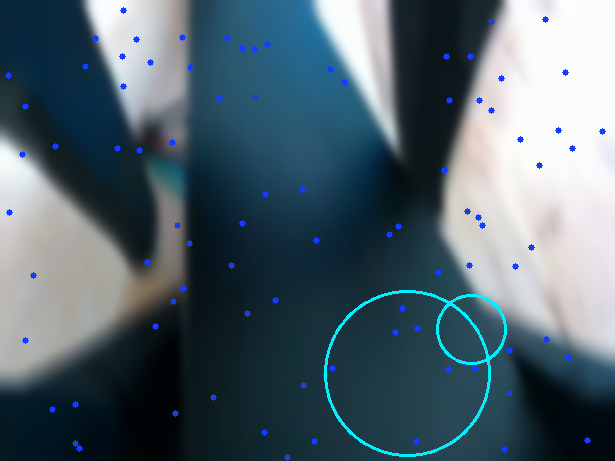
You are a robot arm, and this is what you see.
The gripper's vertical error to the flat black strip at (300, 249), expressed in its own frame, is one inch up.
